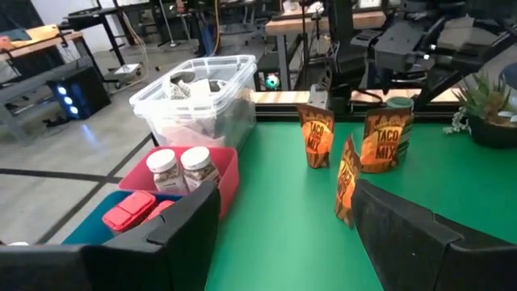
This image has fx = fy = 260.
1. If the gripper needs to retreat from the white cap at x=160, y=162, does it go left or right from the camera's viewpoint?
right
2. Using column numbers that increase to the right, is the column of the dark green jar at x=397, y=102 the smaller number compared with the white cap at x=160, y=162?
no
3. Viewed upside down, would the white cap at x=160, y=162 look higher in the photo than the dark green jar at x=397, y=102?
yes
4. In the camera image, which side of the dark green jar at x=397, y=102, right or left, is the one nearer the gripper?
left
